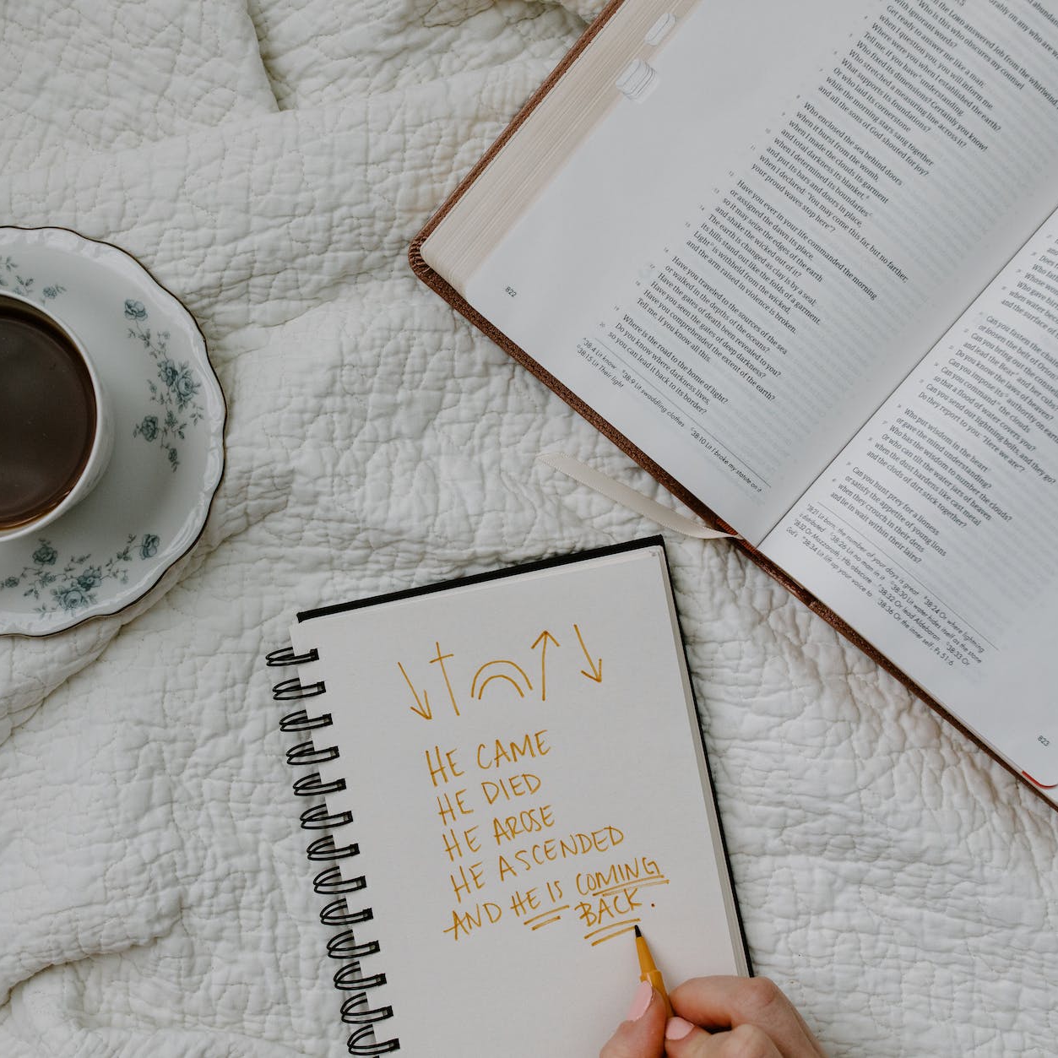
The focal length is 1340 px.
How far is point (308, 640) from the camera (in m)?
0.52
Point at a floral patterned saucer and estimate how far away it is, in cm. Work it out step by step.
Position in the image: (140, 456)
Edges: (48, 634), (70, 230)
Size in the image = sqrt((70 - 48)**2 + (634 - 230)**2) = 405 px
Physical size ~ 15.3 cm
Distance from the camera = focal length * physical size / size in the image = 1340 * 15.3 / 405 = 50.6 cm
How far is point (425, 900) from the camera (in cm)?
52.3
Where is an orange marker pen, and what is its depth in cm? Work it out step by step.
Position in the image: (649, 968)
Edges: (635, 926), (669, 1012)
Size in the image = sqrt((669 - 635)**2 + (1012 - 926)**2) = 92 px
Physical size ~ 3.5 cm
Distance from the camera = focal length * physical size / size in the image = 1340 * 3.5 / 92 = 51.0 cm
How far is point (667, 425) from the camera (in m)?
0.51
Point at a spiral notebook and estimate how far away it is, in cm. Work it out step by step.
Position in the image: (505, 805)
Edges: (501, 572), (510, 1054)
Size in the image = sqrt((510 - 501)**2 + (1054 - 572)**2) = 482 px
Physical size ~ 18.8 cm
Distance from the camera = focal length * physical size / size in the image = 1340 * 18.8 / 482 = 52.3 cm
